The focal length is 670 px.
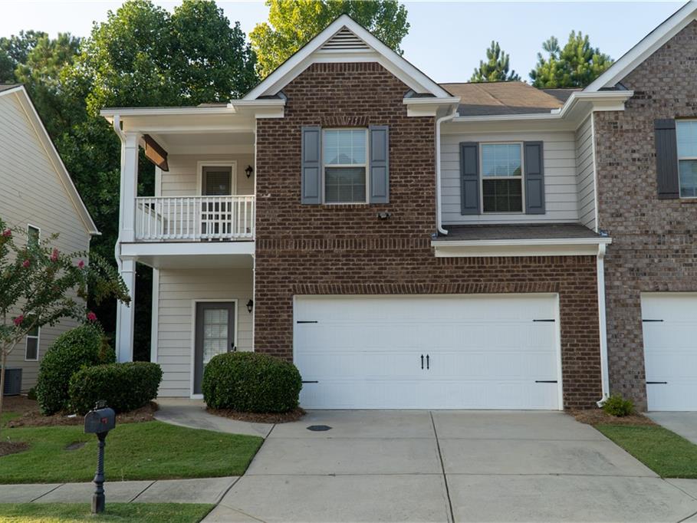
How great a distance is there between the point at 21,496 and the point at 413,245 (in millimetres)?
7550

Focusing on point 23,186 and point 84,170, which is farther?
point 84,170

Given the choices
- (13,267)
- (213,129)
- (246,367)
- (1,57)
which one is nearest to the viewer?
(13,267)

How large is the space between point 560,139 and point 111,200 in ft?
52.9

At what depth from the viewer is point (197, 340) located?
49.7 ft

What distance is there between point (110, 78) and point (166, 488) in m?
19.8

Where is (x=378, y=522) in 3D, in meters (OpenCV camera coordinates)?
(0.28, 2.45, 6.34)

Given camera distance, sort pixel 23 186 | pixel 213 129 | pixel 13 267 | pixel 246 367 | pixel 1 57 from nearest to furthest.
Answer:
pixel 13 267, pixel 246 367, pixel 213 129, pixel 23 186, pixel 1 57

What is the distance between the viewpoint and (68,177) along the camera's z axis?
19640 mm

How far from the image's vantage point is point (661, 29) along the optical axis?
12.4 meters

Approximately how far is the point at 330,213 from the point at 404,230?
1.41m

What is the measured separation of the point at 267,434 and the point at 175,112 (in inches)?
261

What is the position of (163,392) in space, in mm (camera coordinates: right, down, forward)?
(-4098, 2899, 14898)

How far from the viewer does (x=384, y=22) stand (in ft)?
93.1

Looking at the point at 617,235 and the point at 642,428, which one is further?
the point at 617,235

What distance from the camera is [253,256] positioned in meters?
12.6

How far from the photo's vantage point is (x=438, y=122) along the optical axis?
41.8ft

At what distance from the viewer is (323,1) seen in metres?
27.4

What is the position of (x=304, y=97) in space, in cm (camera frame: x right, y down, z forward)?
(-83, -312, 1277)

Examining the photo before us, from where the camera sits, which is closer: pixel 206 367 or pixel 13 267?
pixel 13 267

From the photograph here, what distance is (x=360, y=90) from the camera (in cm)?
1275

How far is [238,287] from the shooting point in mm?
15266

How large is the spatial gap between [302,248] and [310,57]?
3.68 m
